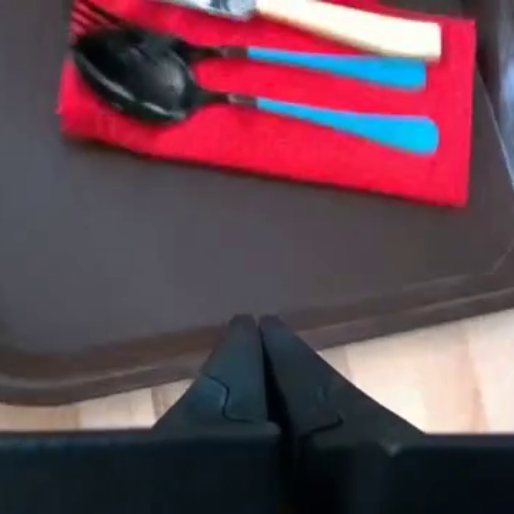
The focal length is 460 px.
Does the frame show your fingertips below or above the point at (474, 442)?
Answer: above
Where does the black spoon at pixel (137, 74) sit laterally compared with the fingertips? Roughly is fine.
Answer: left by 0.05 m
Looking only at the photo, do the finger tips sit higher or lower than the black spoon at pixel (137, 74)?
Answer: lower
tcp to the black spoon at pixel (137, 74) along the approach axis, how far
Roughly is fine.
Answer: about 0.15 m
